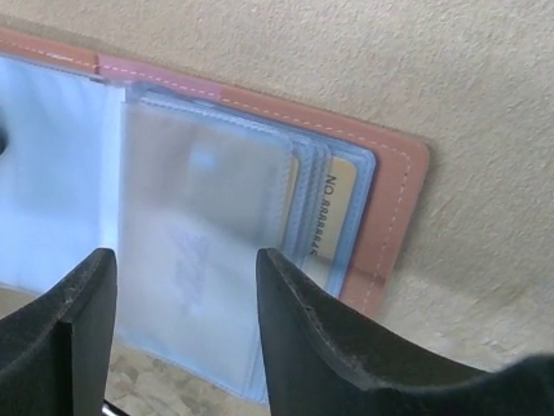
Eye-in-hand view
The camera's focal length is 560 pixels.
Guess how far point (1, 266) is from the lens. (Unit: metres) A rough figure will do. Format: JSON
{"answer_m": 0.21}
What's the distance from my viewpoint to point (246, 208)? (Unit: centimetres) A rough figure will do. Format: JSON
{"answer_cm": 17}
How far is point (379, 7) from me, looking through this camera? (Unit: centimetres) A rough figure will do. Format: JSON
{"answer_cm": 14}
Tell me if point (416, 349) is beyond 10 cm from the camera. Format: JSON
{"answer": false}
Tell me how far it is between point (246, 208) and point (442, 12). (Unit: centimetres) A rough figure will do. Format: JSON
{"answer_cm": 7}
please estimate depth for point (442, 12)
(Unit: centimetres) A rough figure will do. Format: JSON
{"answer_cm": 13}
